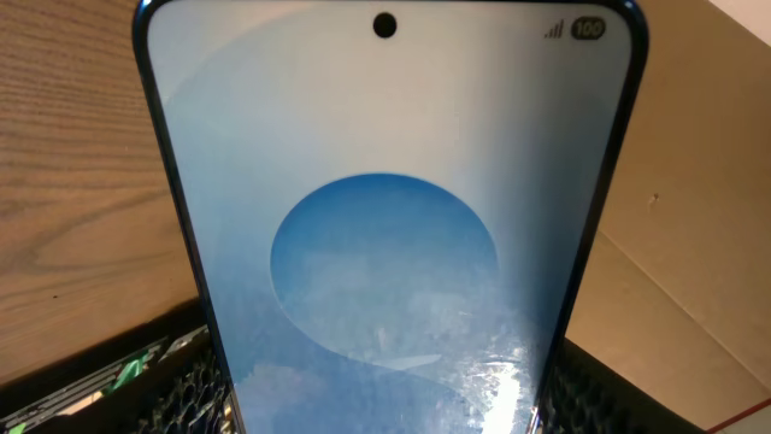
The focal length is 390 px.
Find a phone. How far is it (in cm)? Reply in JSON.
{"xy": [389, 132], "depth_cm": 6.3}
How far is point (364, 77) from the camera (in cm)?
5.9
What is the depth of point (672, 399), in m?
0.817
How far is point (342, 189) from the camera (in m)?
0.068
